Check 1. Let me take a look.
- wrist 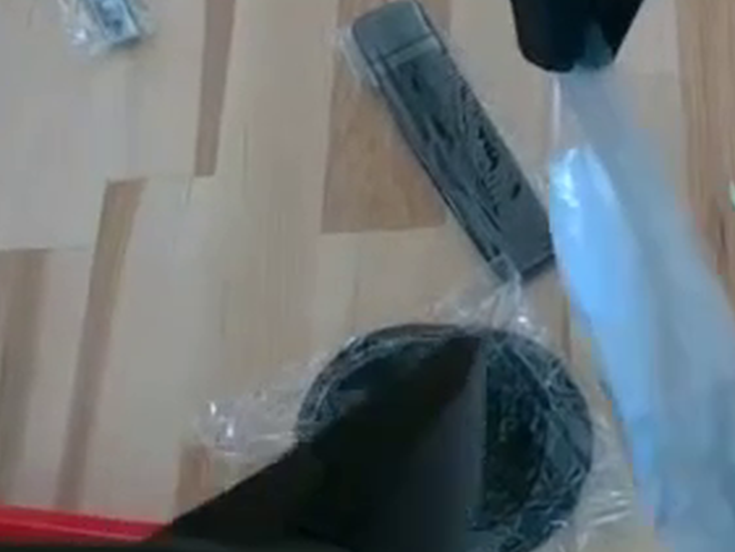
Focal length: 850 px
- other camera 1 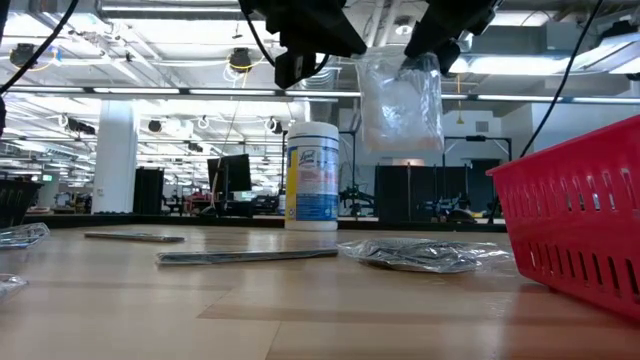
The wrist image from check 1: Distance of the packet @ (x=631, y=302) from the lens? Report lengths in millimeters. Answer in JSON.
{"answer_mm": 99}
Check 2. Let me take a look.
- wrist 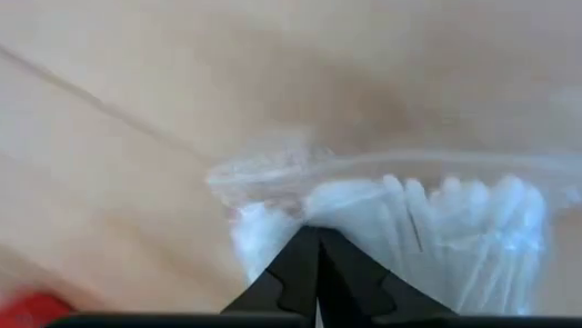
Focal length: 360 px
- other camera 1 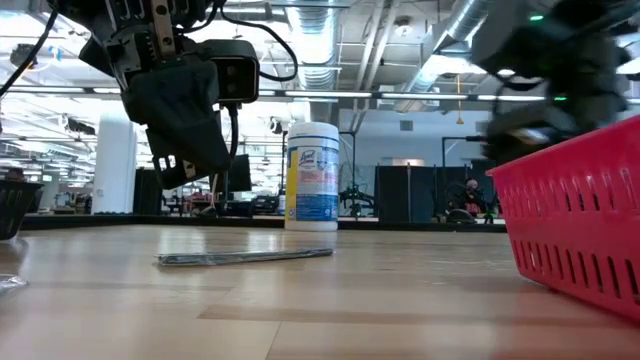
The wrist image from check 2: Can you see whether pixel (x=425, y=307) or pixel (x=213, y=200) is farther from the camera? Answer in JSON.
{"answer": "pixel (x=213, y=200)"}
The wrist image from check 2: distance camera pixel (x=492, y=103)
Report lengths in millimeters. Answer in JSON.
{"answer_mm": 87}
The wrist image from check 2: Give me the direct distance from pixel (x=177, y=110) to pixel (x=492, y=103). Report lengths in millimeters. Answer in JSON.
{"answer_mm": 86}
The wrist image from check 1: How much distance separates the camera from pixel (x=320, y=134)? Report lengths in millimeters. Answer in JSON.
{"answer_mm": 331}
